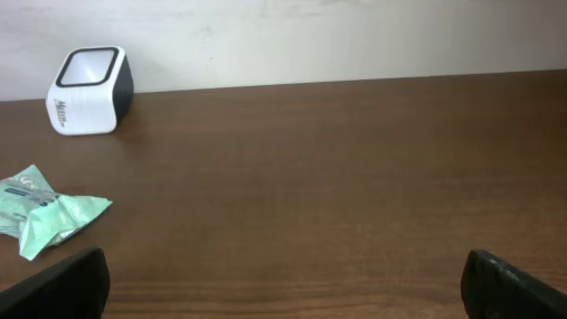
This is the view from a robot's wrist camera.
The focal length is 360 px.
<question>How far are the tips of the gripper jaws from the teal packet at [19, 209] (centimeters)?</question>
<answer>Roughly 33 centimeters</answer>
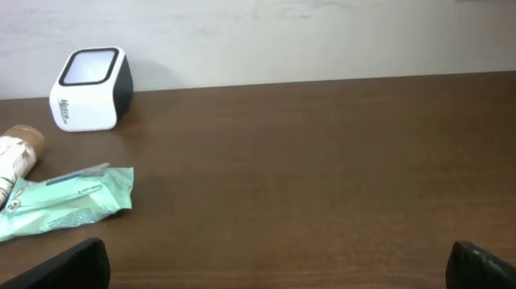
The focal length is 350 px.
<question>How far are the tips of the gripper jaws from the teal packet at [66, 202] (centimeters)?</question>
<answer>Roughly 31 centimeters</answer>
